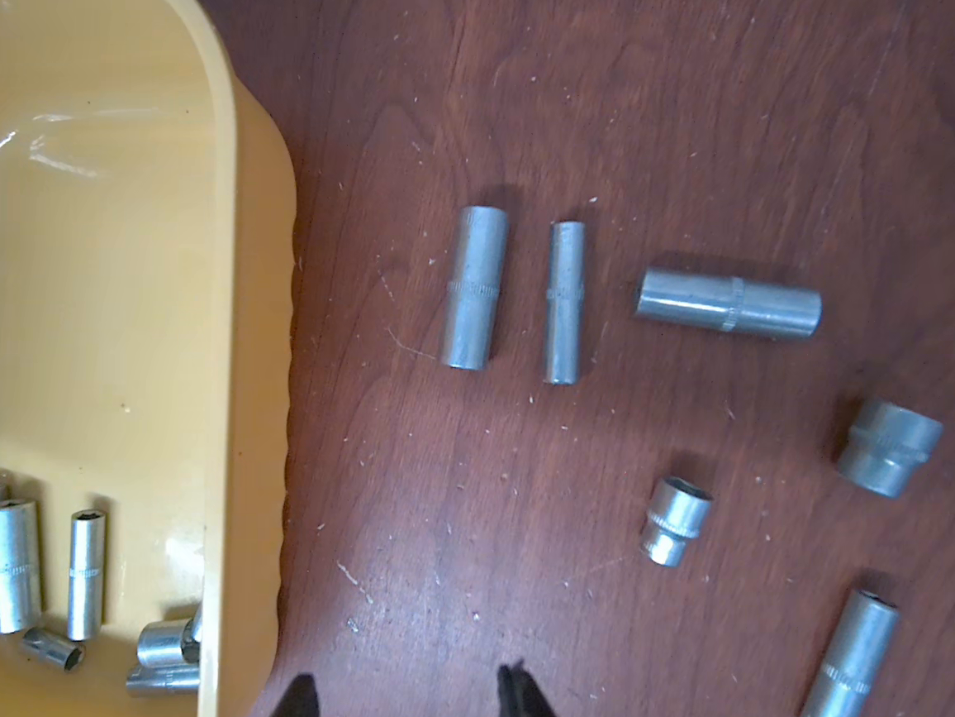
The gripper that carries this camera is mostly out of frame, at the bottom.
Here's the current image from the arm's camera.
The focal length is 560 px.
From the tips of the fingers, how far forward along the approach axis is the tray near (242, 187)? About 3 inches.
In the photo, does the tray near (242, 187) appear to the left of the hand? Yes.
